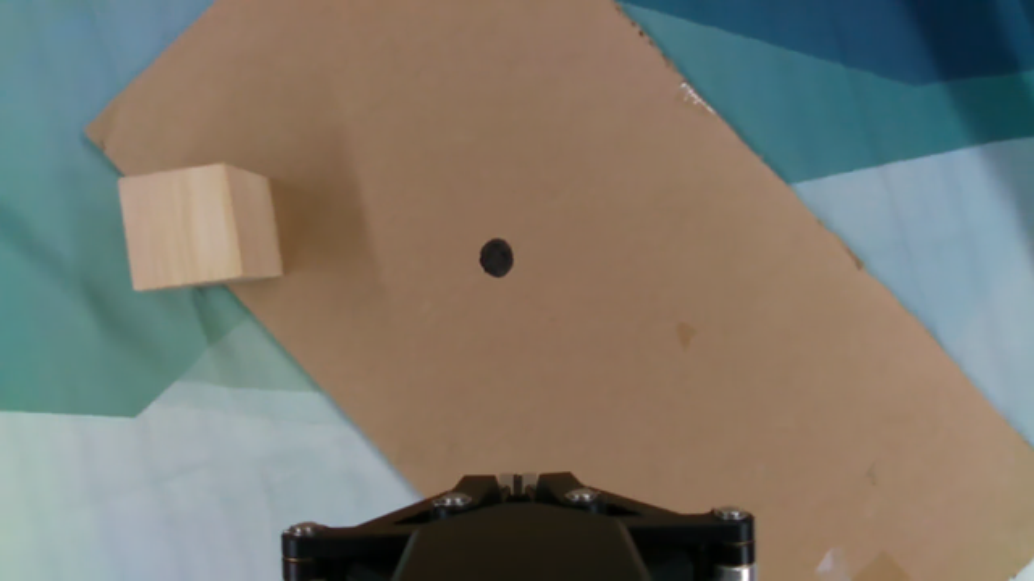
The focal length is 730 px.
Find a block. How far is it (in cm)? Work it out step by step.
Pixel: (199, 220)
Opposite edges: (191, 167), (208, 282)
Size in the image = √((208 − 191)² + (282 − 167)²) = 116 px
Actual size ≈ 6.0 cm
Depth = focal length × actual size / size in the image = 730 × 6.0 / 116 = 37.8 cm
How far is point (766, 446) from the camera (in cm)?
43.4
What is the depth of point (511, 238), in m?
0.435
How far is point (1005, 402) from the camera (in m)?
0.437
